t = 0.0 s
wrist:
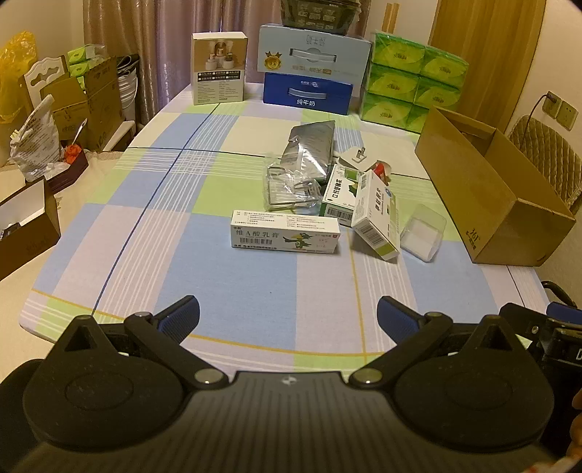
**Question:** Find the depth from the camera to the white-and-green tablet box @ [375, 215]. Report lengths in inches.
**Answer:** approx. 12.4 inches

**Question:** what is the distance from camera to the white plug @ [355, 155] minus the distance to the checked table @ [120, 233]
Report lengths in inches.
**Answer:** approx. 5.6 inches

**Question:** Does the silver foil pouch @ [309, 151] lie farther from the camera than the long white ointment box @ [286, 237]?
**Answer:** yes

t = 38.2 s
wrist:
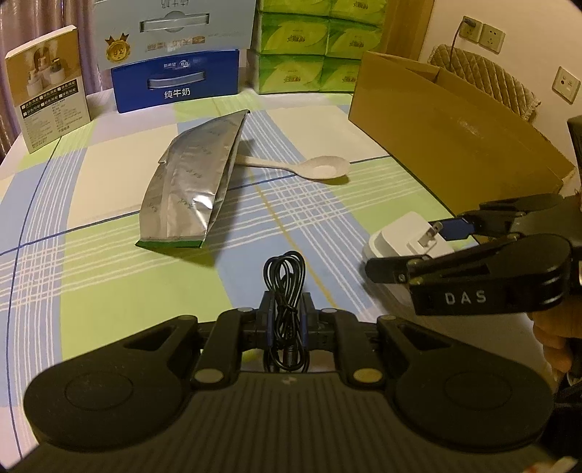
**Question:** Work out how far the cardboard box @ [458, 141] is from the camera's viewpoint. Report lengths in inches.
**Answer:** approx. 9.9 inches

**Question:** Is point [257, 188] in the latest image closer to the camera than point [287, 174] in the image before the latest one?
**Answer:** yes

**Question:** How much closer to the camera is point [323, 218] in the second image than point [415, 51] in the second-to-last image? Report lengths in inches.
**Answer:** 9.2 inches

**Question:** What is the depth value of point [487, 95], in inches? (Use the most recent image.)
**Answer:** approx. 13.3 inches

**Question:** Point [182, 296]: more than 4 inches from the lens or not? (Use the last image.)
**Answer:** yes

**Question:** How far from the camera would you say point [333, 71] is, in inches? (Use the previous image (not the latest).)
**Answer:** approx. 22.8 inches

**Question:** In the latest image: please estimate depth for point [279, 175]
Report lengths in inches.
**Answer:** approx. 11.9 inches

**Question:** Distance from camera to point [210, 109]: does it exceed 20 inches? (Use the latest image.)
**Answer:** no

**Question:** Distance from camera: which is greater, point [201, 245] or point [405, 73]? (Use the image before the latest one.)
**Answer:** point [405, 73]

